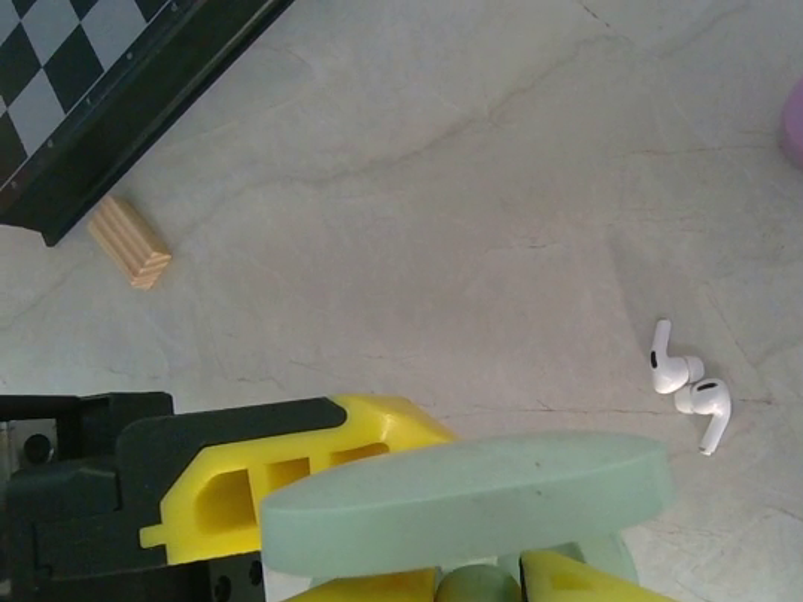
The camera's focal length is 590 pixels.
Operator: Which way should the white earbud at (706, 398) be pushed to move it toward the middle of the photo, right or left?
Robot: left
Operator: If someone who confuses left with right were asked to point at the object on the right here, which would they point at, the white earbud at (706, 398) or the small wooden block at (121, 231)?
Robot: the small wooden block
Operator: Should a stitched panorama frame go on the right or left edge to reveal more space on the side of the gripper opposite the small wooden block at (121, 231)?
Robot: right
